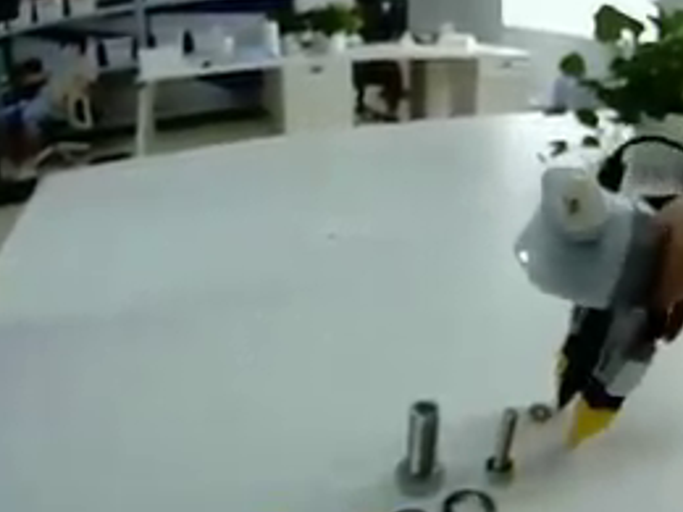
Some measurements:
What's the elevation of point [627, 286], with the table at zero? Approx. 0.148 metres
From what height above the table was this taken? Approx. 0.299 metres
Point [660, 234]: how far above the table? Approx. 0.178 metres
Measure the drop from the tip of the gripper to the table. Approx. 0.195 metres
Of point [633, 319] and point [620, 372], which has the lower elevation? Point [620, 372]
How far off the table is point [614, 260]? Approx. 0.166 metres
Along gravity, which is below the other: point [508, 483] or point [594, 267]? Point [508, 483]
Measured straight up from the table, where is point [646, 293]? Approx. 0.141 metres
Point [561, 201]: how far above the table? Approx. 0.196 metres
